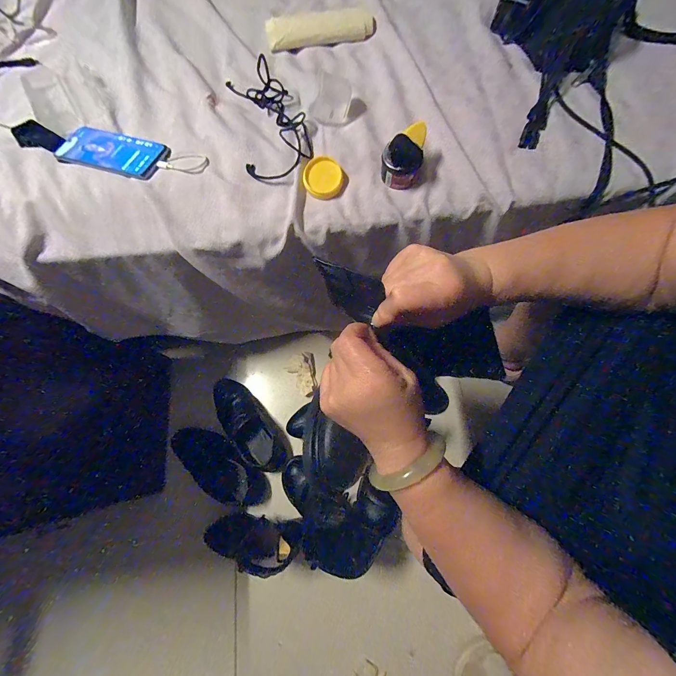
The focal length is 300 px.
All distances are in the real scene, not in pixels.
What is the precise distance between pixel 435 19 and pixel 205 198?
52.4 cm

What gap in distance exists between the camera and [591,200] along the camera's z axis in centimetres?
42.1

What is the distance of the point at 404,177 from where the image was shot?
1.363 ft

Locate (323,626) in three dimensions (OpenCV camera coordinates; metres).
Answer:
(-0.034, 0.665, 0.697)

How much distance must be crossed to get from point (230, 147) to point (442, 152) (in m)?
0.313

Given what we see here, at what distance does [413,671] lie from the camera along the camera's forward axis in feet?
2.117

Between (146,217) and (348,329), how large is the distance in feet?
1.264

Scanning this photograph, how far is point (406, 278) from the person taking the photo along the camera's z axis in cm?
24.7

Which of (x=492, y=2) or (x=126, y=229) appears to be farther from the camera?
(x=492, y=2)

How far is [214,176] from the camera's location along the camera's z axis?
437 mm

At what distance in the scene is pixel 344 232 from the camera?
0.445 meters

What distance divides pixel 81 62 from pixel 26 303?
44.1 centimetres

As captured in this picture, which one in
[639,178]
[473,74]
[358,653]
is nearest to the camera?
[639,178]

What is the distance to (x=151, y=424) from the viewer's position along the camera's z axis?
0.733 metres

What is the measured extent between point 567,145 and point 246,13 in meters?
0.608

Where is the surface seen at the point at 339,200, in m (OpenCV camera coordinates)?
(0.002, -0.200, 0.440)

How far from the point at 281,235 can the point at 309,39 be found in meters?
0.368

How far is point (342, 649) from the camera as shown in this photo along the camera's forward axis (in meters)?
0.668

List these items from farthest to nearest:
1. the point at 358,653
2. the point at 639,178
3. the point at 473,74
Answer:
1. the point at 358,653
2. the point at 473,74
3. the point at 639,178

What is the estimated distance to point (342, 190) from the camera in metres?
0.441

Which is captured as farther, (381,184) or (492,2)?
(492,2)

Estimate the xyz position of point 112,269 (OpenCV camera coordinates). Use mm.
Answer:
(-354, -108, 476)
